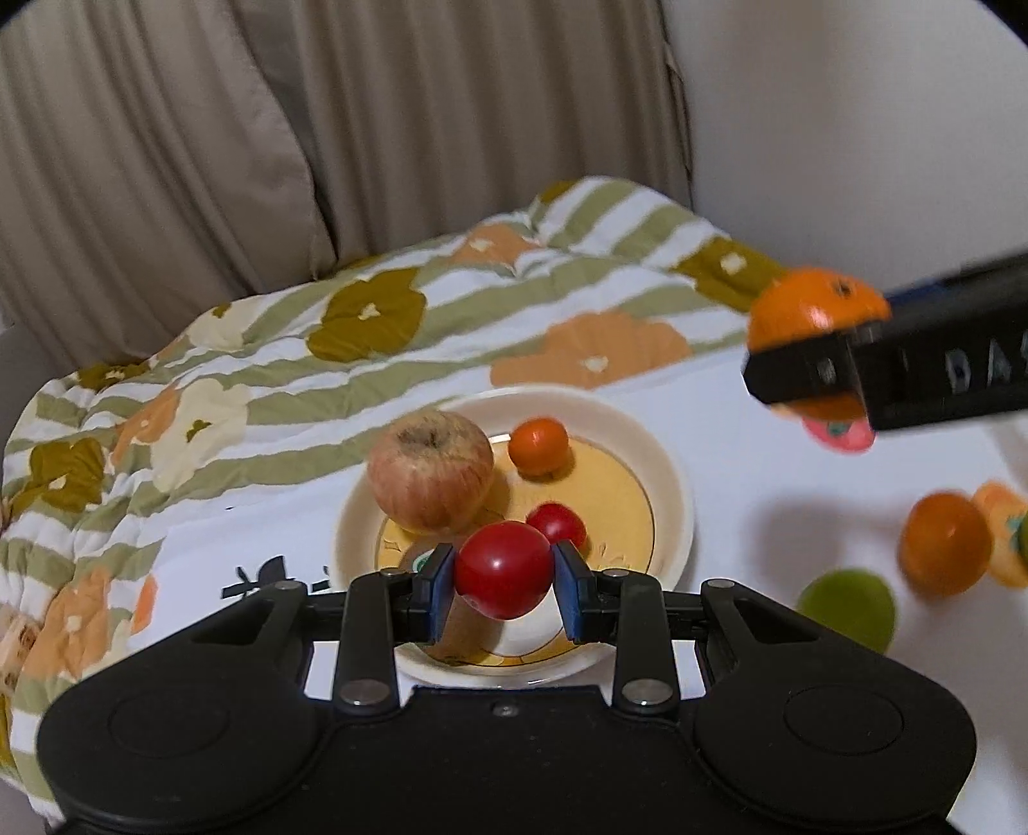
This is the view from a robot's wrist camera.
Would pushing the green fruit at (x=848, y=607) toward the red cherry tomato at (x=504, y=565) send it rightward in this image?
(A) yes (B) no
B
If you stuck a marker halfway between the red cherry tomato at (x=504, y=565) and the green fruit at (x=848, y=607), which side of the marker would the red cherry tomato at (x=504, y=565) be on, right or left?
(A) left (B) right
A
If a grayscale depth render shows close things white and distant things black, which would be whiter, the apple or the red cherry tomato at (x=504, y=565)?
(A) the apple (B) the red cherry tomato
B
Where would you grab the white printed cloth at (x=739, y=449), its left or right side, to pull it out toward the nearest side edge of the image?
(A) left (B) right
B
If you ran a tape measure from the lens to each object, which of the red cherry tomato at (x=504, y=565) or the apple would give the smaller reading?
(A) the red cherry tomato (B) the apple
A
